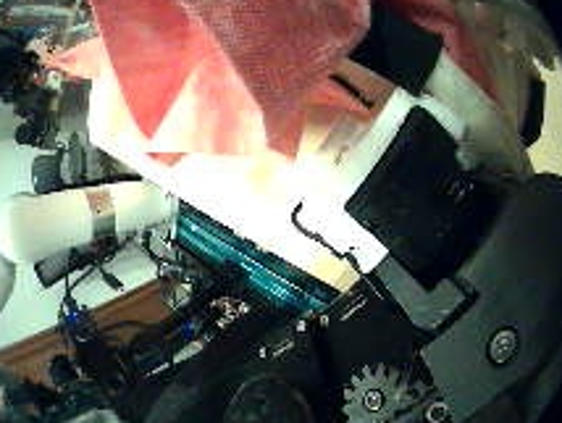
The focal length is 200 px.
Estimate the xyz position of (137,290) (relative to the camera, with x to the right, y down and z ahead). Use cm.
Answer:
(-111.5, 65.1, 124.5)

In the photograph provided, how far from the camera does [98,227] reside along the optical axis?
227 mm

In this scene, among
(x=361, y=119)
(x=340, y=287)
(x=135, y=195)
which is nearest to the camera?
(x=361, y=119)

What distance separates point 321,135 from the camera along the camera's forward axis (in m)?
0.186

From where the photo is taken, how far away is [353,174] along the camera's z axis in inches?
7.22

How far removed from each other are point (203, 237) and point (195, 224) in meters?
0.029

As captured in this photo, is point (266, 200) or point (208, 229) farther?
point (208, 229)

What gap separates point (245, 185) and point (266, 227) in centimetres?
5.6

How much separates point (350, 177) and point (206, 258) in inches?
11.94

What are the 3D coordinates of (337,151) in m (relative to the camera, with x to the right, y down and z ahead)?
(0.055, -0.056, 0.184)

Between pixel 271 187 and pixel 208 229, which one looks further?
pixel 208 229

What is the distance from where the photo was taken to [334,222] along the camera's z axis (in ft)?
0.656

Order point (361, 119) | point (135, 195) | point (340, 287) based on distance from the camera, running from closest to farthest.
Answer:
point (361, 119), point (340, 287), point (135, 195)

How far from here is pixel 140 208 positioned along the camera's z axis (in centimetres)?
29.5

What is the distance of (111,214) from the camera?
0.245 m

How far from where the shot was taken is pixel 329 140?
184mm

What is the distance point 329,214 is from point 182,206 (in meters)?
0.272

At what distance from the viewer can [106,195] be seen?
0.804ft

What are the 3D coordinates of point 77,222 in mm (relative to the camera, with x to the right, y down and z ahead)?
(-295, 17, 193)

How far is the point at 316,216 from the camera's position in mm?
207

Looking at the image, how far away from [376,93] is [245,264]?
290 millimetres

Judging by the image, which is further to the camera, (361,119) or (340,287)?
(340,287)

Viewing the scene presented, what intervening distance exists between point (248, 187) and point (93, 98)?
25.31 inches
